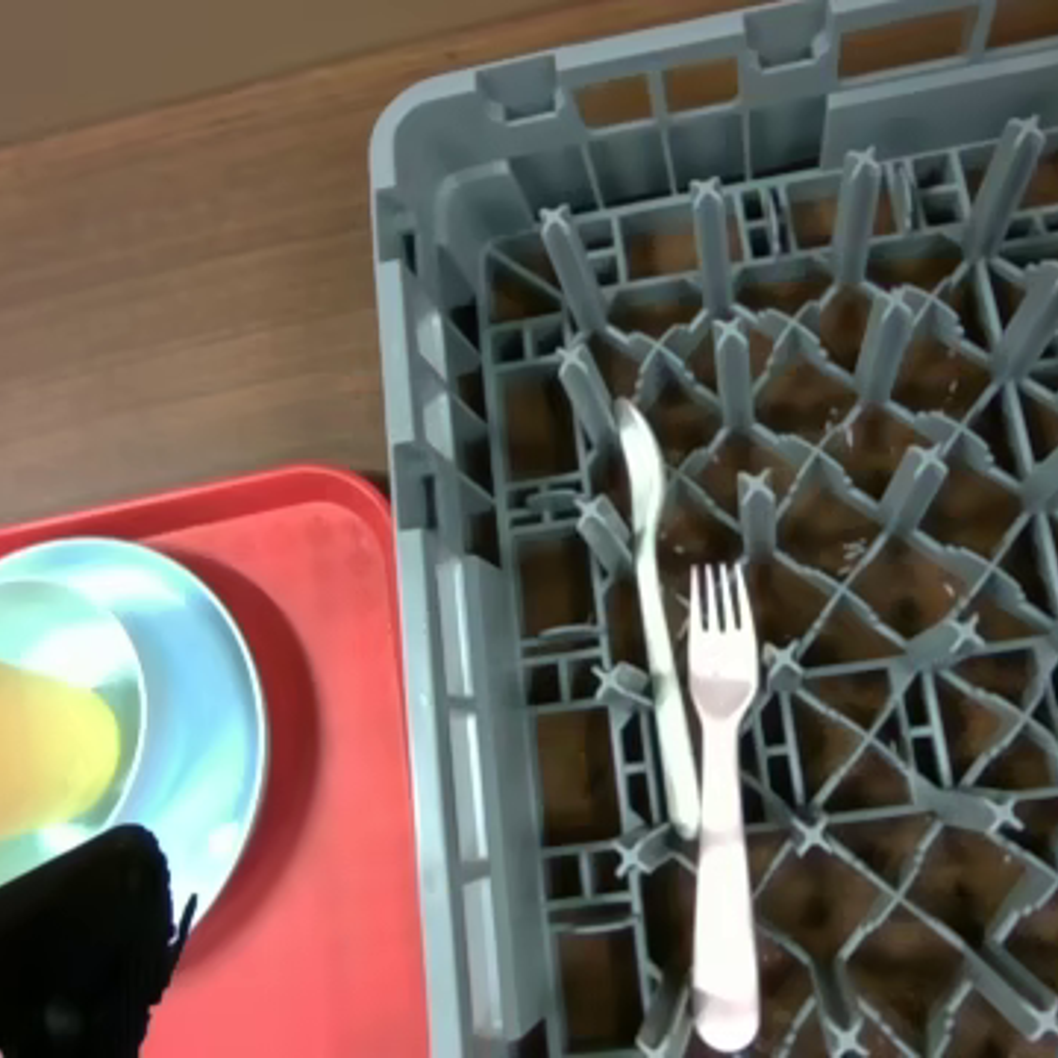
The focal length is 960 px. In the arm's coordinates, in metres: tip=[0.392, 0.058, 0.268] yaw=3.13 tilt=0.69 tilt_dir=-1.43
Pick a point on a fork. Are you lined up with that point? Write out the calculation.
Fork: pixel (721, 648)
Spot straight below the gripper: (712, 805)
Gap right in the image ≈ 0.003 m
Gap up in the image ≈ 0.054 m
Image right, in the arm's axes = (cos(yaw), sin(yaw)) = (cos(3.13), sin(3.13)) = (-1.000, 0.012)
Image up, in the arm's axes = (-sin(yaw), cos(yaw)) = (-0.012, -1.000)
Move = gap right × image right + gap up × image up = 0.003 × (-1.000, 0.012) + 0.054 × (-0.012, -1.000) = (-0.004, -0.054) m
Goal = tip + move = (0.392, 0.058) + (-0.004, -0.054) = (0.388, 0.004) m
Length of the move = √((-0.004)² + (-0.054)²) = 0.054 m
Lined up (within 0.02 m)? 0.054 ≥ 0.02, so no
